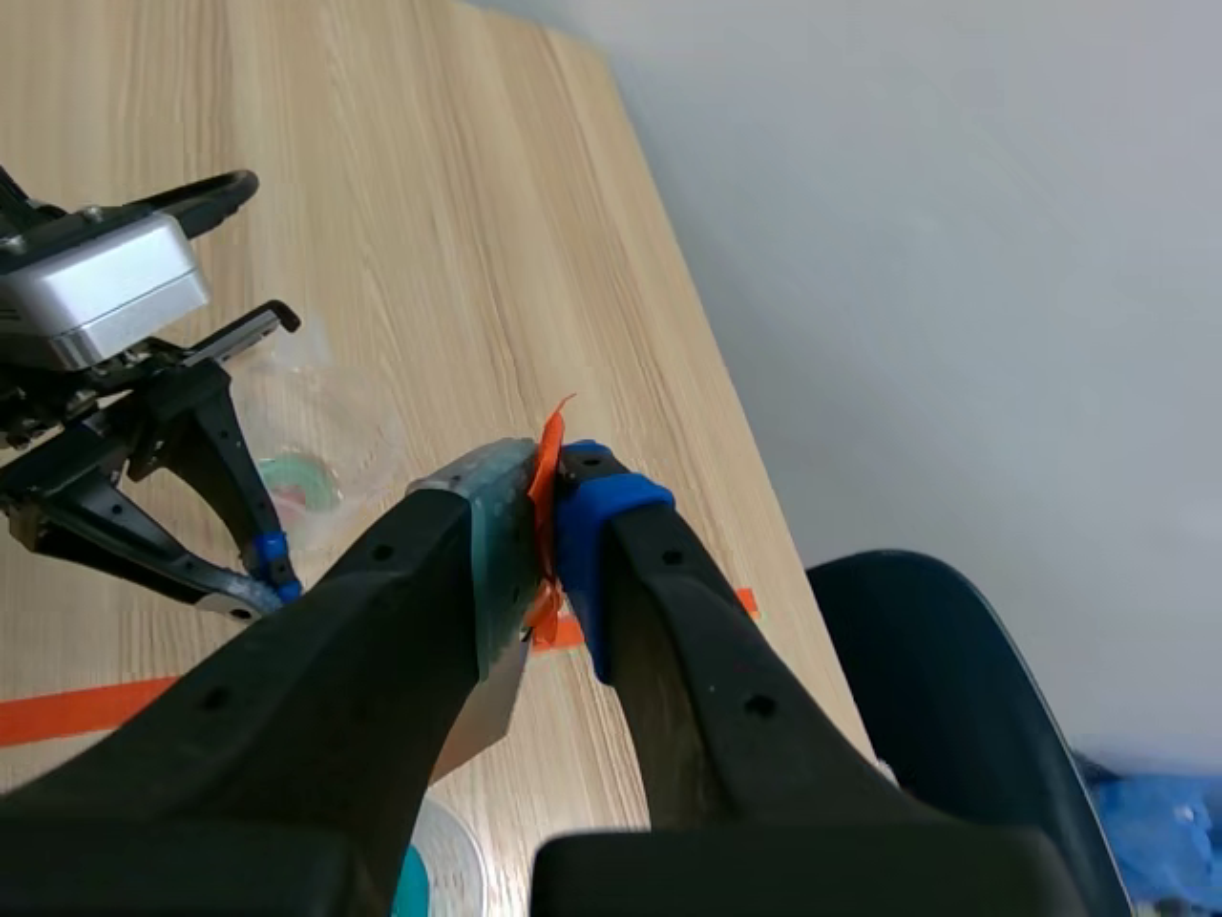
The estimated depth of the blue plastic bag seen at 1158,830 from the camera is 168 cm.
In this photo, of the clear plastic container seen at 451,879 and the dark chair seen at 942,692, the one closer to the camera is the clear plastic container.
